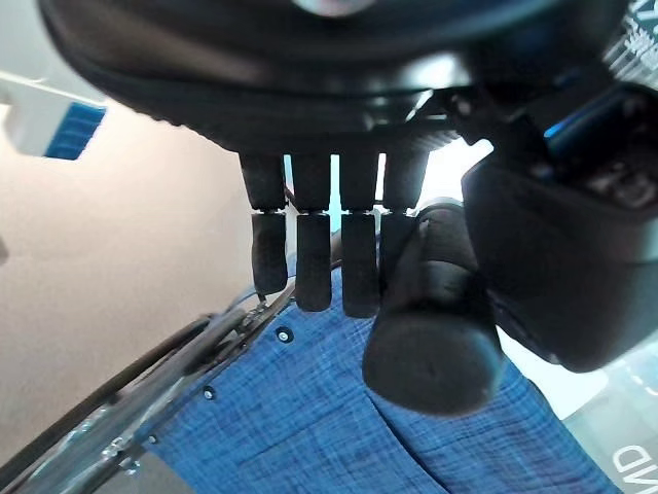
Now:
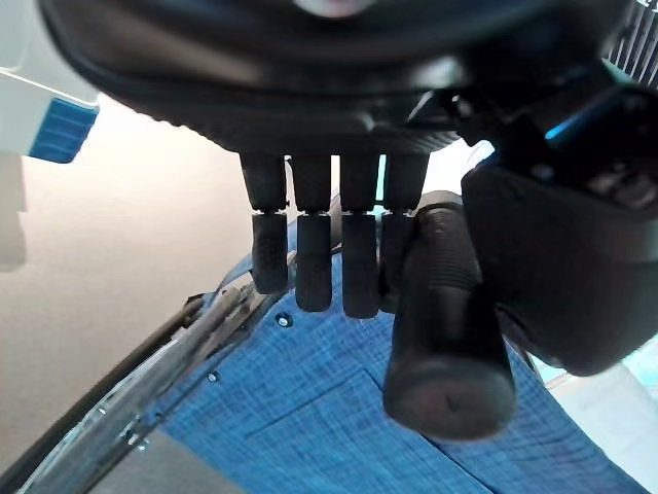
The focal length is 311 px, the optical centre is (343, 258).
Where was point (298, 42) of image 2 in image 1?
on the gripper
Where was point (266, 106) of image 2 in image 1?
on the gripper
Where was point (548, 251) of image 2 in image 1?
on the gripper
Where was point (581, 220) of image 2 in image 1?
on the gripper
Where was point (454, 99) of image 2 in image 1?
on the gripper
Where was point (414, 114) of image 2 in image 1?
on the gripper
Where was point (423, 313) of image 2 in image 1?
on the gripper
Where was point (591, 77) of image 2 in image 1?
on the gripper
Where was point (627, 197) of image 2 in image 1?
on the gripper
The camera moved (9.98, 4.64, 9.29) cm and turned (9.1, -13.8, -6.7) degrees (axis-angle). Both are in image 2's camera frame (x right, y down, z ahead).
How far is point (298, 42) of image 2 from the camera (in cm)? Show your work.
Same point in image 1: it moves with the camera, so can't triangulate
Estimated depth: about 5.2 cm
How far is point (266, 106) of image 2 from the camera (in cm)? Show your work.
Same point in image 1: it moves with the camera, so can't triangulate
Estimated depth: about 6.5 cm
